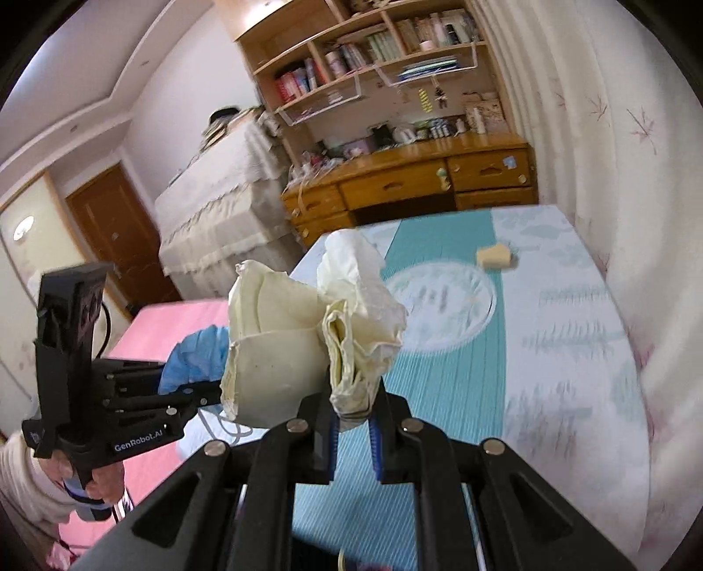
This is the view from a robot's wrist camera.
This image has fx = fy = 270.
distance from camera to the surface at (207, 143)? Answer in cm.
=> around 140.0 centimetres
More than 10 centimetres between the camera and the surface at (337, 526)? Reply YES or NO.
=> YES
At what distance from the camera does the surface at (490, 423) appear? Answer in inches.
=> around 9.1 inches
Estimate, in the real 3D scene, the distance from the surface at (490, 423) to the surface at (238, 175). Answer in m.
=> around 1.569 metres
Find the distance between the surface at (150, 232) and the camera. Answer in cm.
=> around 260.3 centimetres
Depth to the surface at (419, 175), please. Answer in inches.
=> around 38.8 inches
